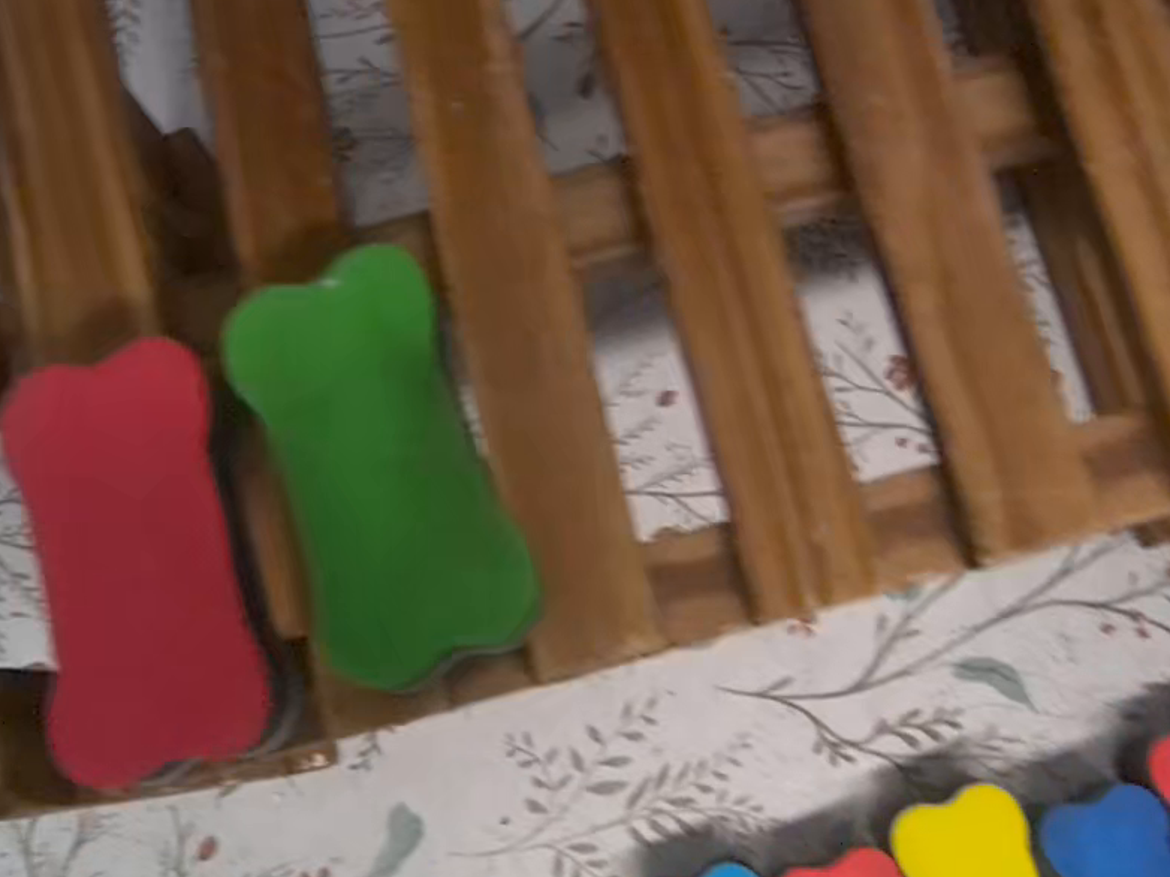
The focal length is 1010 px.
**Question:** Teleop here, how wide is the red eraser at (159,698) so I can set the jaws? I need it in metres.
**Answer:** 0.033 metres.

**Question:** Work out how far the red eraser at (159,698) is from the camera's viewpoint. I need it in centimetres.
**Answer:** 16.6 centimetres.

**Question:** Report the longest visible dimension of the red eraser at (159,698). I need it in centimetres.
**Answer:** 6.6 centimetres.

